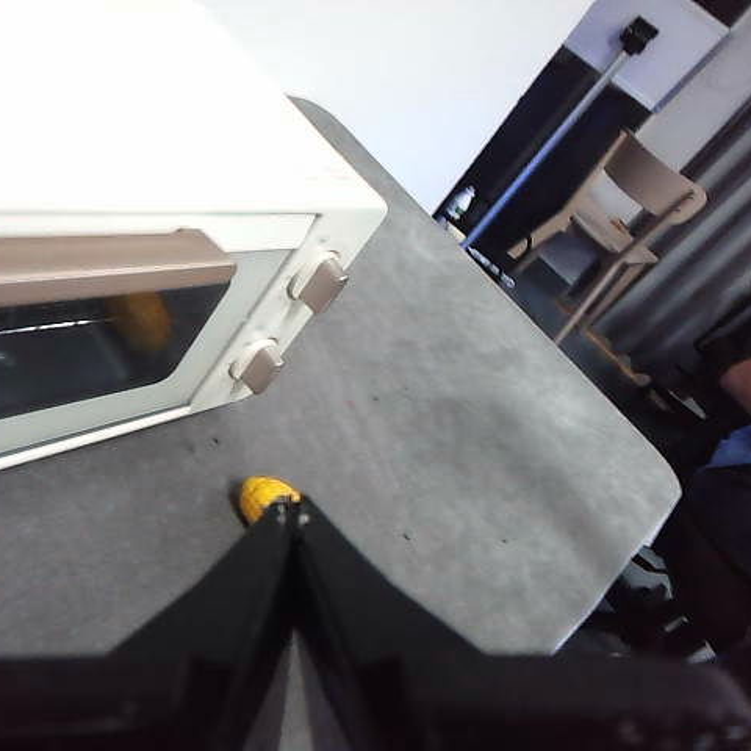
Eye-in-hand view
[request] Can you tell me how I should move the hand, sideways, vertically and forward or back, to get to the oven at x=14, y=190? Answer in cm.
[reply] left by 9 centimetres, up by 5 centimetres and forward by 14 centimetres
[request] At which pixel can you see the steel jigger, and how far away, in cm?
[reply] No steel jigger in view, so I can't say.
